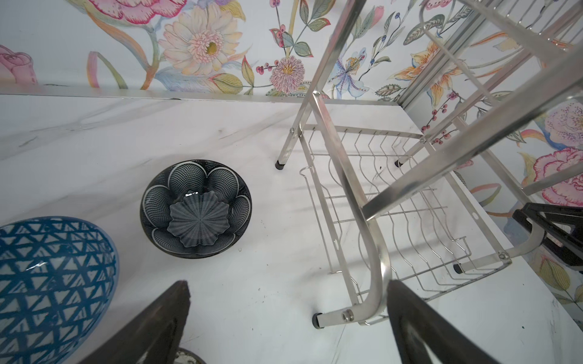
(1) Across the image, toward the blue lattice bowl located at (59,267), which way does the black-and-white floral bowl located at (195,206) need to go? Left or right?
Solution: Left
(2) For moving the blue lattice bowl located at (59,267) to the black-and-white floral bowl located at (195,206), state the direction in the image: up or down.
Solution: Up
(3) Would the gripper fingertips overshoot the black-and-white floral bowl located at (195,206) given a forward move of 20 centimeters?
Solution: Yes
